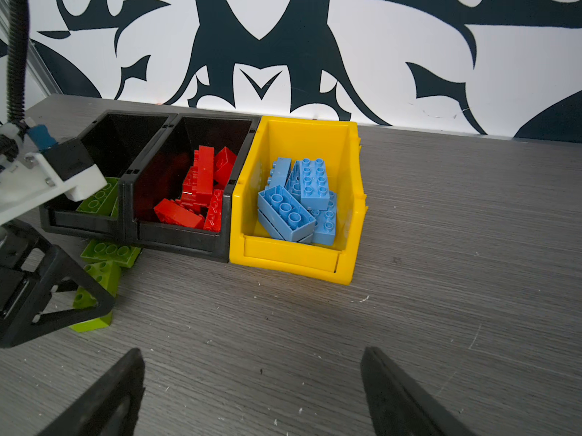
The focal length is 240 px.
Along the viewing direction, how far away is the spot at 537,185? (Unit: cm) Somewhere near 38.0cm.
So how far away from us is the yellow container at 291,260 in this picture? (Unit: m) The depth is 0.240m.
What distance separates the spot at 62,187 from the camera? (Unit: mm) The spot at 62,187 sits about 168mm away.
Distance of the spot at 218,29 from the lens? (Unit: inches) Maybe 16.9in.
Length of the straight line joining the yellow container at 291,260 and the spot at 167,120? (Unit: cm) ~24.3cm
